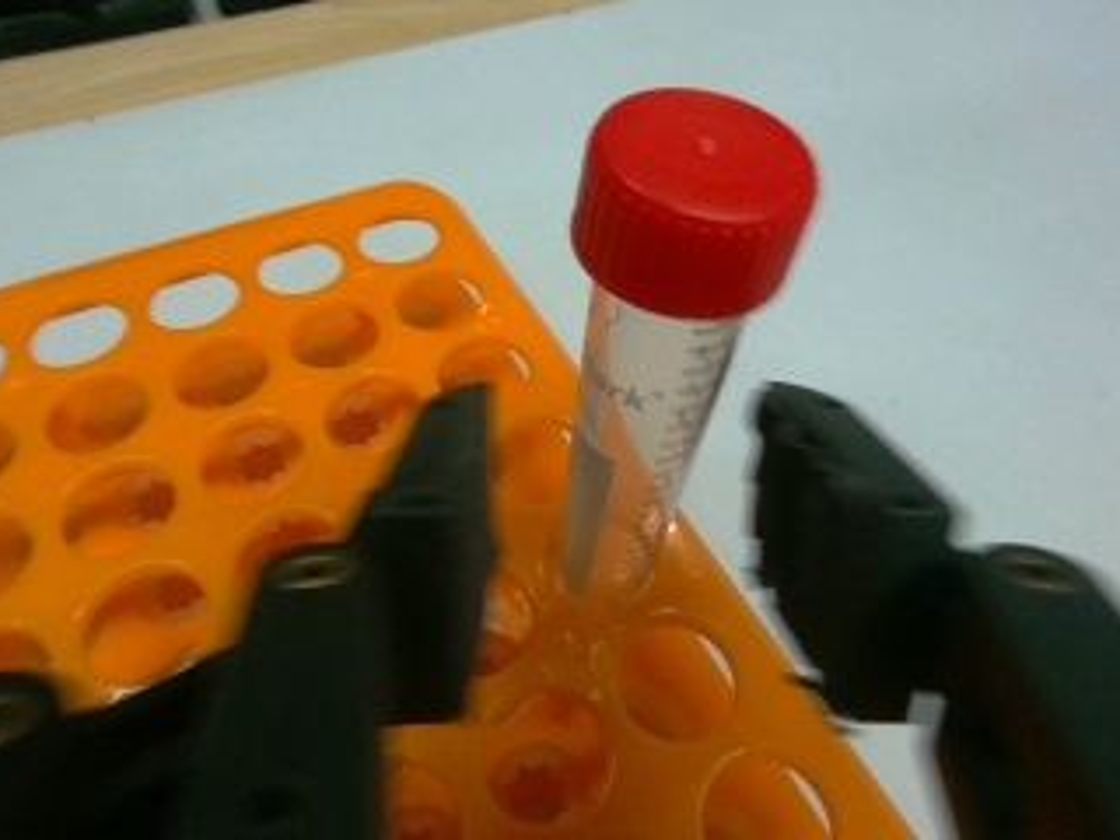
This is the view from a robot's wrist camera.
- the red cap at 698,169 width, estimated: 1.9 cm
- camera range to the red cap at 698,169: 6.4 cm
